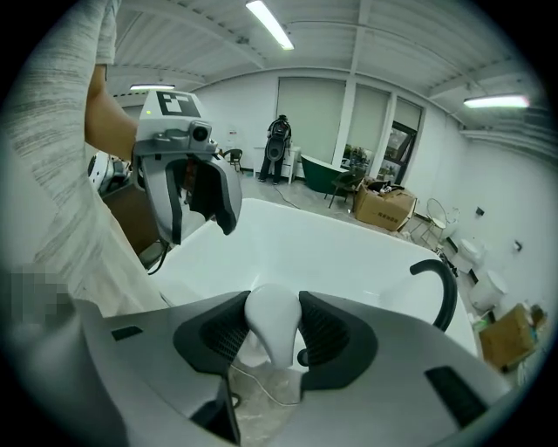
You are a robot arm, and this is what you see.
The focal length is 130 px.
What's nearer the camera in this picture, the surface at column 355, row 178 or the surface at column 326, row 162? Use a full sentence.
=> For the surface at column 355, row 178 versus the surface at column 326, row 162, closer to the camera is the surface at column 355, row 178.
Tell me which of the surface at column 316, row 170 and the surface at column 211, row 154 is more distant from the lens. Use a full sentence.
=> Of the two, the surface at column 316, row 170 and the surface at column 211, row 154, the farther is the surface at column 316, row 170.
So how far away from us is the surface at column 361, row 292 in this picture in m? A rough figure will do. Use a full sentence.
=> Looking through the camera, the surface at column 361, row 292 is about 0.8m away.
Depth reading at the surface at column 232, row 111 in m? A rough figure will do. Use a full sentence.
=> Measured from the camera, the surface at column 232, row 111 is 2.9m away.
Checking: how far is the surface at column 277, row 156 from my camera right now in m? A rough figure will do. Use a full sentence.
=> The range from the camera to the surface at column 277, row 156 is 2.6m.
